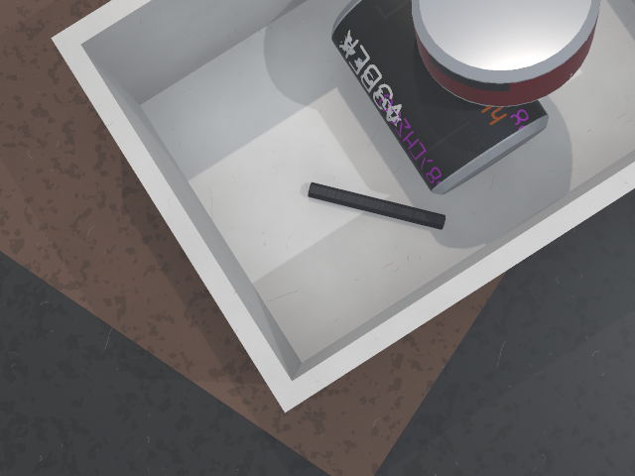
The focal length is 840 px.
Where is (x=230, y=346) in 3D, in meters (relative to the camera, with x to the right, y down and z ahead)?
(-0.051, 0.063, 0.488)

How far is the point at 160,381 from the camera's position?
48.8cm

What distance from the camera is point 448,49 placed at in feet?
1.241

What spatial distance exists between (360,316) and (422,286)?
40 mm

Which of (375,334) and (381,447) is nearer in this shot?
(375,334)

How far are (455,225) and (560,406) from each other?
120 mm

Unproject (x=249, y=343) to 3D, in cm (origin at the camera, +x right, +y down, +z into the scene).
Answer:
(-3.0, 4.7, 36.9)

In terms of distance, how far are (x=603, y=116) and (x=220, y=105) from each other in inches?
8.90

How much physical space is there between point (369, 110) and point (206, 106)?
9.7cm

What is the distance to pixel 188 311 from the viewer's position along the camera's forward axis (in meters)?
0.490

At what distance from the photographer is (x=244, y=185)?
0.493m

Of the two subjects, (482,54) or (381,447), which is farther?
(381,447)

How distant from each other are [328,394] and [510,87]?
20.8 centimetres

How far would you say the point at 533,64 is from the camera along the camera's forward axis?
36.8cm

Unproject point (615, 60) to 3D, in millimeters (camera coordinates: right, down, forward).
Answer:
(176, -105, 494)

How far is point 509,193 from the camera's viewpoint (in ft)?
1.605

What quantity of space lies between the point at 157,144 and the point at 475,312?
205 millimetres

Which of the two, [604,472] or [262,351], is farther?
[604,472]

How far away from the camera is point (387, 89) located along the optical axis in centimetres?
43.7

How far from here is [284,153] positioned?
19.44 inches

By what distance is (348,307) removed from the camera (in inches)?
19.12
